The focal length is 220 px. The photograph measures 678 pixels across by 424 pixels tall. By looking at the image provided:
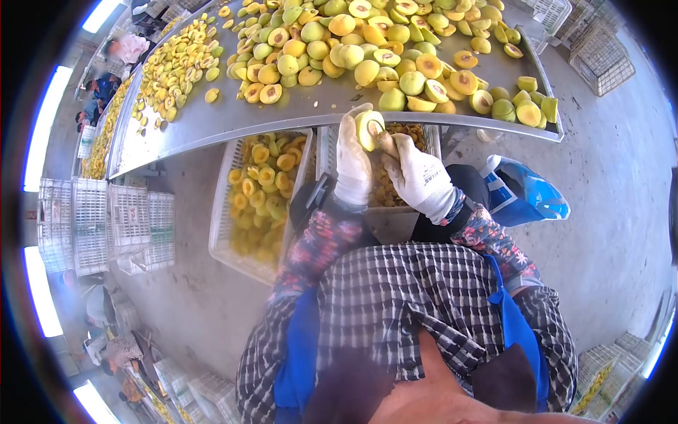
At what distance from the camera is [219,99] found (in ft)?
1.720

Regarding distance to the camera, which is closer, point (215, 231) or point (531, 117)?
point (531, 117)

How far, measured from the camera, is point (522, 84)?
338 mm

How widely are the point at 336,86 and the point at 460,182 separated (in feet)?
1.213

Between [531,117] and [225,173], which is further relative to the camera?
[225,173]

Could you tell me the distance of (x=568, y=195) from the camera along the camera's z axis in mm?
637

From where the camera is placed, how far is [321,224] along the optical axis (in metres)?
0.335

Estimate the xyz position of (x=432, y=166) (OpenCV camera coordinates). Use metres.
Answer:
(0.108, -0.073, 0.299)

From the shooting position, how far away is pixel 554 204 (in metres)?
0.488

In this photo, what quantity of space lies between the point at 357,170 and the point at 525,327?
0.970ft

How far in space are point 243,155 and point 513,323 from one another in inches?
35.11

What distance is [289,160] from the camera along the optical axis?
66.5cm

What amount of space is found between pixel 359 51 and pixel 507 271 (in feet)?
1.669

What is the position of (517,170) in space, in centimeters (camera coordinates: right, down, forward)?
(54.7, -15.8, 58.6)

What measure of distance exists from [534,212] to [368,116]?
53.8 cm

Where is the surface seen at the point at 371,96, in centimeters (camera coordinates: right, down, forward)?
(3.0, -26.6, 43.1)

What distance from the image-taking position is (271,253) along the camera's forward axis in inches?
29.71

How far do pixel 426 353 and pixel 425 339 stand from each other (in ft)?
0.052

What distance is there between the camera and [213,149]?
1.062m

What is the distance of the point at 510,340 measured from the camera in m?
0.153

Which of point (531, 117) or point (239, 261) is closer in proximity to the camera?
point (531, 117)
